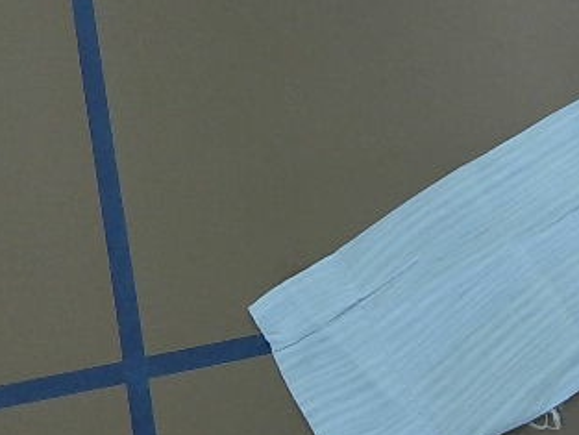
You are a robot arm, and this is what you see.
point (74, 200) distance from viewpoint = 42 cm
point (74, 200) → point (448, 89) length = 19 cm
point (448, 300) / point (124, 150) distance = 17 cm
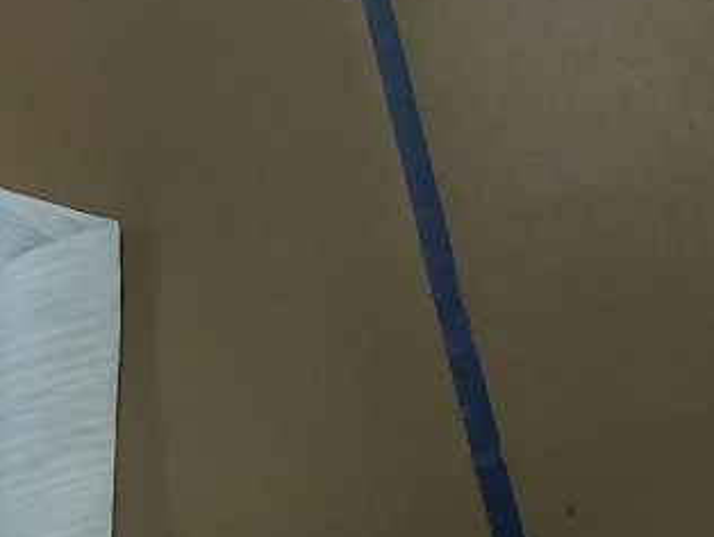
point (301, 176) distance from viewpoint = 37 cm
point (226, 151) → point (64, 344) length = 9 cm
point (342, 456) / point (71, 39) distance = 19 cm
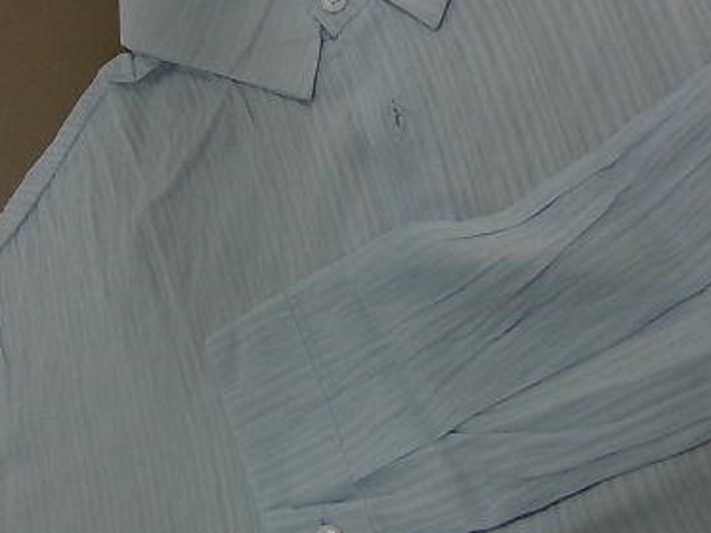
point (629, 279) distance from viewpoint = 32 cm
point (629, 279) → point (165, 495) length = 23 cm
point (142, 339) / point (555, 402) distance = 20 cm
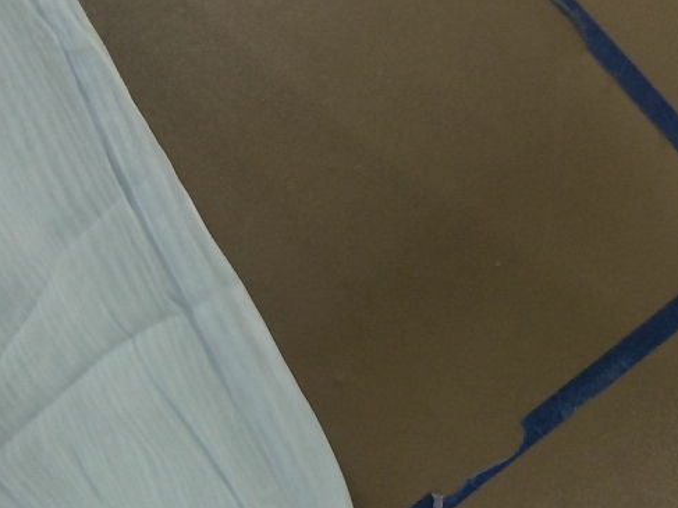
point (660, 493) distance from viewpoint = 24 cm
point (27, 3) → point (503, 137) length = 21 cm
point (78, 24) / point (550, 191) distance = 21 cm
